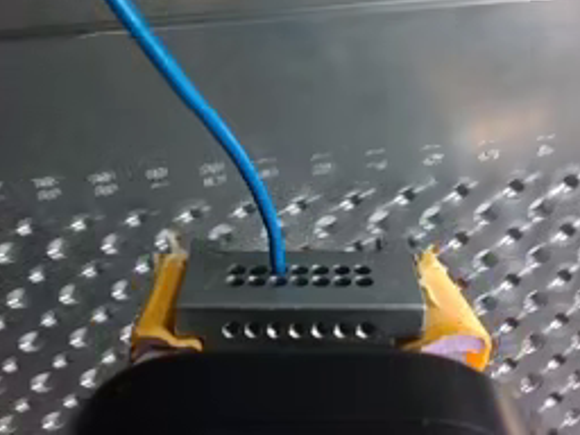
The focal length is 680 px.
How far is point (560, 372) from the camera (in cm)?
28.5
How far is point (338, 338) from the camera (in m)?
0.11
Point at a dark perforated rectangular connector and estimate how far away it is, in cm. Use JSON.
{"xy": [343, 300], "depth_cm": 11.1}
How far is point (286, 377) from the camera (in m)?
0.08
